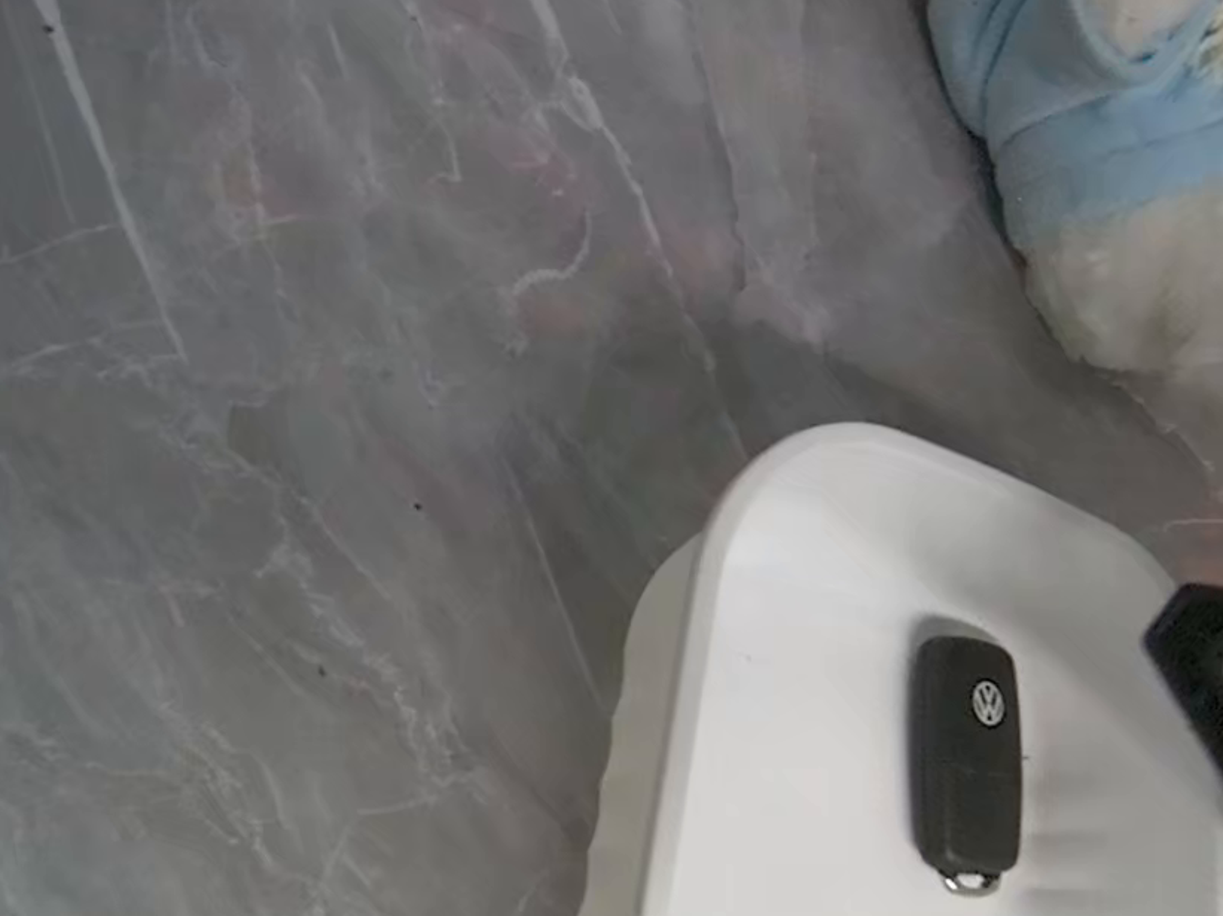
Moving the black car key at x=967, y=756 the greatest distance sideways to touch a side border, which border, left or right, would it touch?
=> Left.
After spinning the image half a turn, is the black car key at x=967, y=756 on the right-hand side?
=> No.
